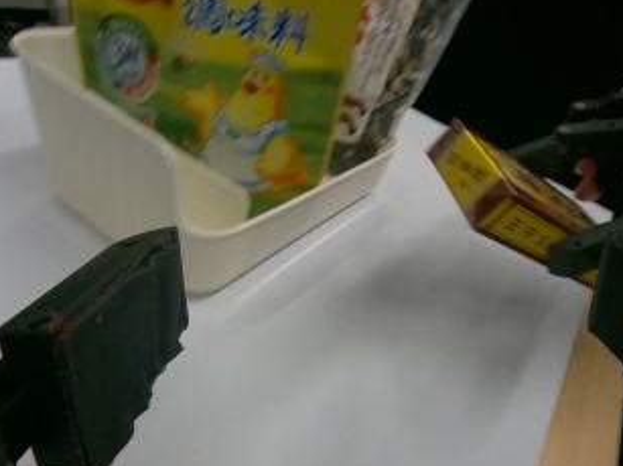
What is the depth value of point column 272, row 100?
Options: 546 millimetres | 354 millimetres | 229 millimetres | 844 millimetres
229 millimetres
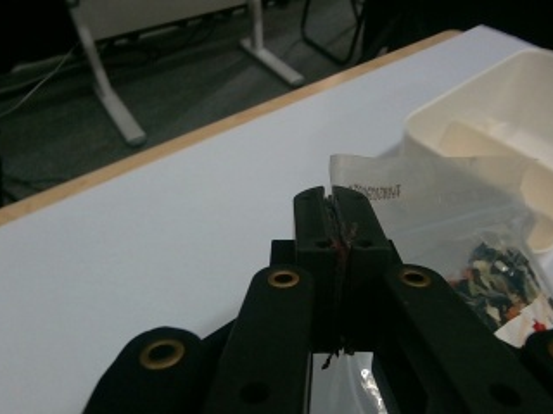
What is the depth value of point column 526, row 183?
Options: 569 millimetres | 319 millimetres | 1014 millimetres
319 millimetres
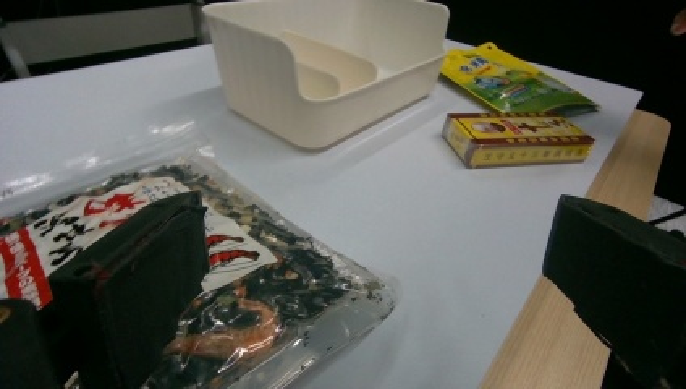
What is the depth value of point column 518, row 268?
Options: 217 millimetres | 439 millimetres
217 millimetres
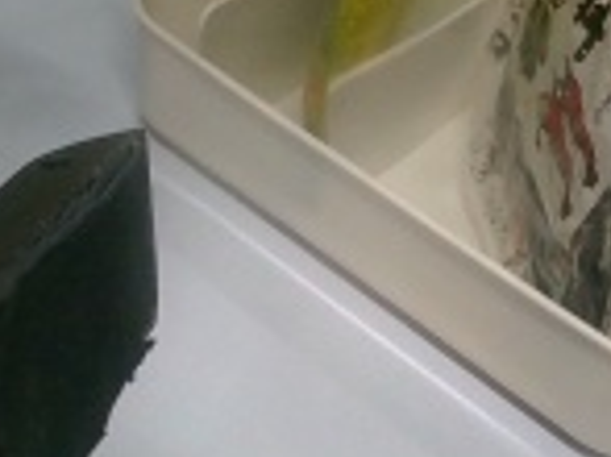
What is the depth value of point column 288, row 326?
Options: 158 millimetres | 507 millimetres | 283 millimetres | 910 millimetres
283 millimetres
